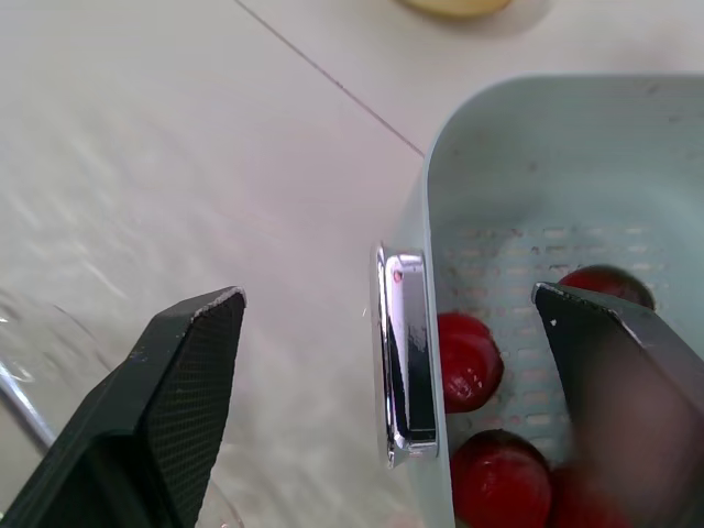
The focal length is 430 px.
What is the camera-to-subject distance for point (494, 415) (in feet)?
0.478

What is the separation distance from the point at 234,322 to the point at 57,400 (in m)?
0.095

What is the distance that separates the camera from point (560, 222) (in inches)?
6.75

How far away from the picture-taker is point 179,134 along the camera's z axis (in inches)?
6.99

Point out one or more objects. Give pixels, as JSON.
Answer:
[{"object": "mint colander", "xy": [518, 144]}]

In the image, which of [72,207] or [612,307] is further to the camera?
[72,207]

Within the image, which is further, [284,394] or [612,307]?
[284,394]

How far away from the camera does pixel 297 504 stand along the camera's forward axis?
14.1cm

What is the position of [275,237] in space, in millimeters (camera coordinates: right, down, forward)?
(-30, -11, 167)

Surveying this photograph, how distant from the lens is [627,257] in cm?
17.2

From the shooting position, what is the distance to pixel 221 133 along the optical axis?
179 millimetres

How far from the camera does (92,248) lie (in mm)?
162

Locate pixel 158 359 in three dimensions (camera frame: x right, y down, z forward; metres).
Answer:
(-0.029, 0.014, 0.064)

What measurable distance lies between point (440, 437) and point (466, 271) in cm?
8.4

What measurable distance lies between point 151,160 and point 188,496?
0.143m

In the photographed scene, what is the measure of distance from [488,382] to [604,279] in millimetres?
55

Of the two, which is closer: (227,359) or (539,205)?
(227,359)

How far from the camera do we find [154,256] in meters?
0.162
